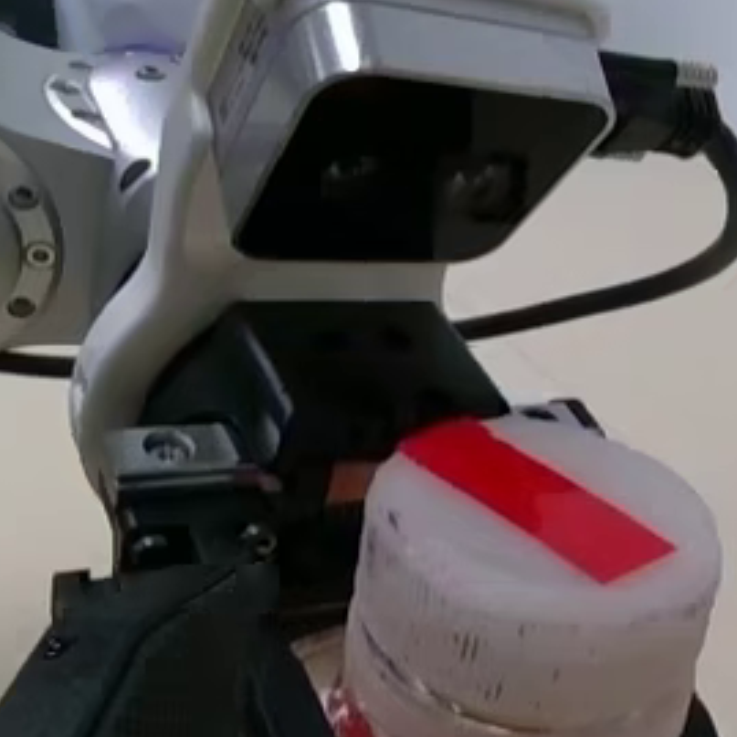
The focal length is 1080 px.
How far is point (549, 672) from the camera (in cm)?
10.5
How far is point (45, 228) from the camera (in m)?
0.21
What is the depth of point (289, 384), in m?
0.15
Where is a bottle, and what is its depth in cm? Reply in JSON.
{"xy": [538, 560], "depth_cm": 10.8}
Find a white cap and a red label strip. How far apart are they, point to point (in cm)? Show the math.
White cap: pixel (516, 669), depth ≈ 10.5 cm
Red label strip: pixel (571, 519), depth ≈ 11.4 cm
Gap across the image ≈ 1.5 cm
Depth gap = 11.4 - 10.5 = 0.9 cm
Distance = √(gap across the image² + depth gap²) = √(1.5² + 0.9²) = 1.7 cm
